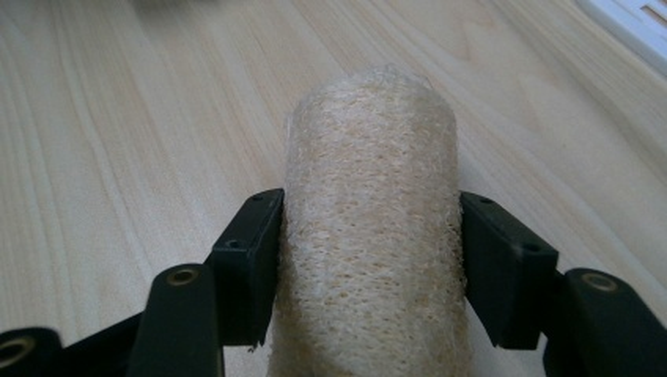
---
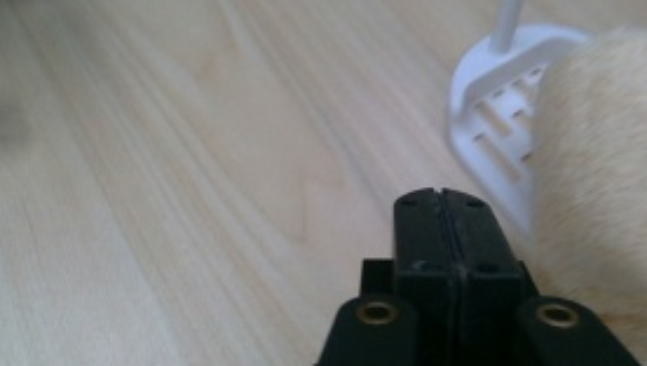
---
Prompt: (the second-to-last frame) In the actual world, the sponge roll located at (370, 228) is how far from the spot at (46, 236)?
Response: ~13.1 centimeters.

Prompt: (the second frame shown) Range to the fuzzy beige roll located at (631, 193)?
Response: ~11.8 centimeters.

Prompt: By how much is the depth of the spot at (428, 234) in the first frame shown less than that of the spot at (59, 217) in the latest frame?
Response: 11.4 centimeters.

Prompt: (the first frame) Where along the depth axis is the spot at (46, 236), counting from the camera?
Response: ~12.9 centimeters.

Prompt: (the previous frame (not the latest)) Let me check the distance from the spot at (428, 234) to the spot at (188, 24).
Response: ~16.1 centimeters.

